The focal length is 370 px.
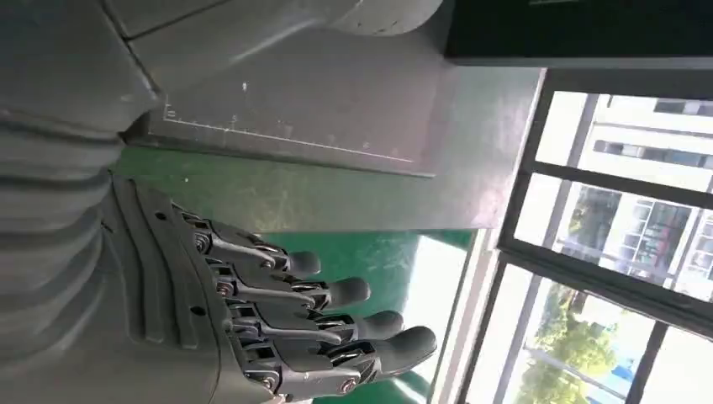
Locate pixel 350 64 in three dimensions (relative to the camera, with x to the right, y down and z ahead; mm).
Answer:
(-6, -121, 313)

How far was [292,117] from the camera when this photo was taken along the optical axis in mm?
287

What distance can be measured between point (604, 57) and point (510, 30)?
3.44 inches

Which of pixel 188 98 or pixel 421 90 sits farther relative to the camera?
pixel 421 90

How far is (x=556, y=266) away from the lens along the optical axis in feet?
5.901

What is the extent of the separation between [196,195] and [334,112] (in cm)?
13.2

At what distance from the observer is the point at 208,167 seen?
26.7cm

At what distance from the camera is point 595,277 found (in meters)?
1.700

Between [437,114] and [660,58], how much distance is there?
202 millimetres

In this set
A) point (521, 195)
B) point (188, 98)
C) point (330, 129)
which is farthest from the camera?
point (521, 195)

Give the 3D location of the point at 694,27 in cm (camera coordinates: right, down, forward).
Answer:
(24.1, -12.7, 25.9)

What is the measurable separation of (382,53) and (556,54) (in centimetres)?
15.6

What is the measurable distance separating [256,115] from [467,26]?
25.2 centimetres

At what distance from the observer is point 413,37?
35.9 centimetres

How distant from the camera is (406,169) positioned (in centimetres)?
41.1

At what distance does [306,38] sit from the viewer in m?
0.277

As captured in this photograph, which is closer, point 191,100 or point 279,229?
point 191,100

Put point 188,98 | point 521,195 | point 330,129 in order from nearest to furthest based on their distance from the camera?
point 188,98 → point 330,129 → point 521,195

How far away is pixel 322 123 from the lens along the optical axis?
1.014ft

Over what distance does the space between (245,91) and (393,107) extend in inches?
6.35

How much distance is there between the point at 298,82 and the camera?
28.2 cm

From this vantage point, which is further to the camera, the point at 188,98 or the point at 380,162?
the point at 380,162

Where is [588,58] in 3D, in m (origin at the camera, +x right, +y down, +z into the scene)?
(0.199, -0.126, 0.309)
